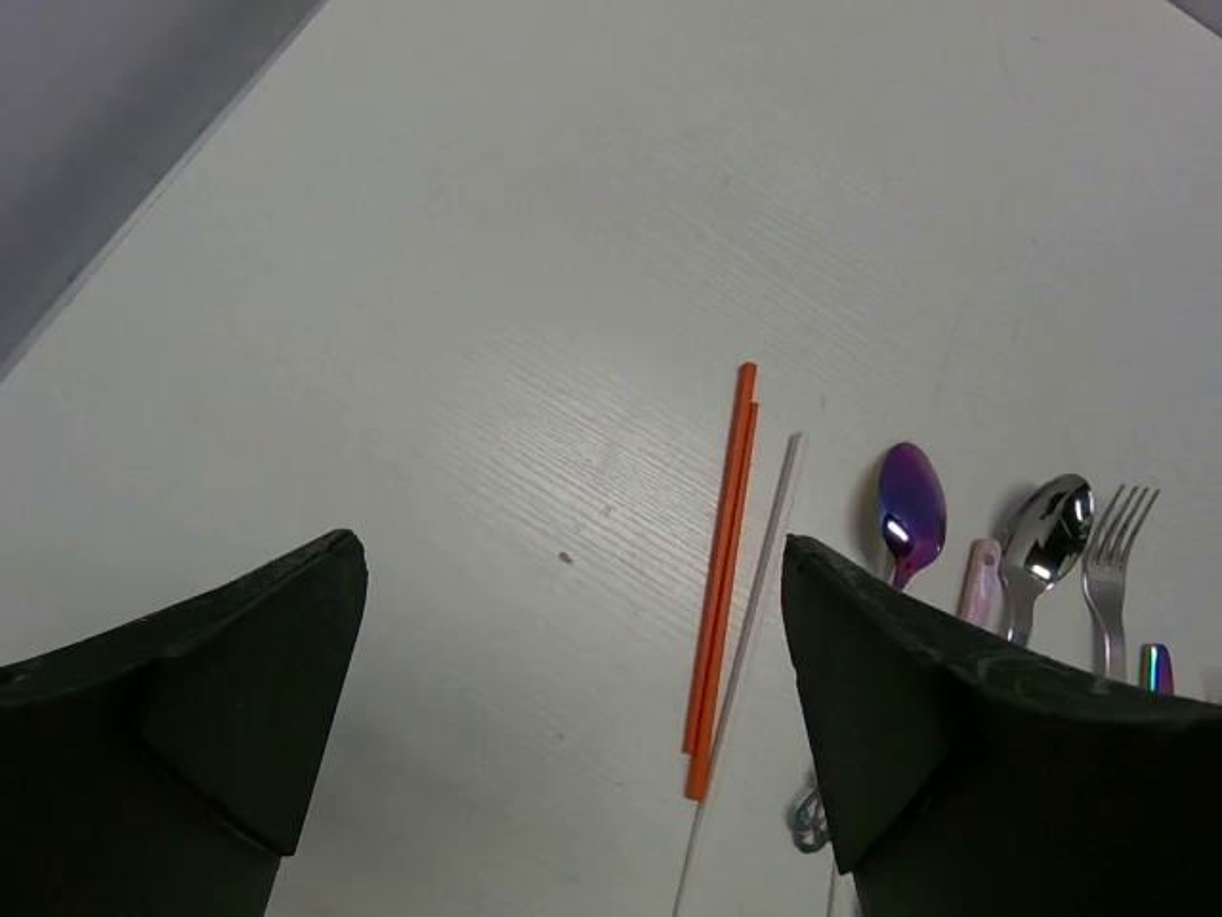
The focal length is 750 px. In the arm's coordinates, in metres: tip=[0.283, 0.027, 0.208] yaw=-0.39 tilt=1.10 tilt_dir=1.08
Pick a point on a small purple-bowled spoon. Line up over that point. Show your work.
Small purple-bowled spoon: pixel (911, 505)
Going straight down, the gripper lands at: (502, 591)
Gap right in the image: about 0.191 m
Gap up in the image: about 0.042 m
Image right, in the arm's axes = (cos(yaw), sin(yaw)) = (cos(-0.39), sin(-0.39)) = (0.925, -0.380)
Image up, in the arm's axes = (-sin(yaw), cos(yaw)) = (0.380, 0.925)
Move = gap right * image right + gap up * image up = 0.191 * (0.925, -0.380) + 0.042 * (0.380, 0.925) = (0.193, -0.034) m
Goal = tip + move = (0.283, 0.027) + (0.193, -0.034) = (0.476, -0.007) m
Length of the move = sqrt(0.193^2 + (-0.034)^2) = 0.196 m
Lined up to begin with (within 0.02 m)? 0.196 >= 0.02, so no
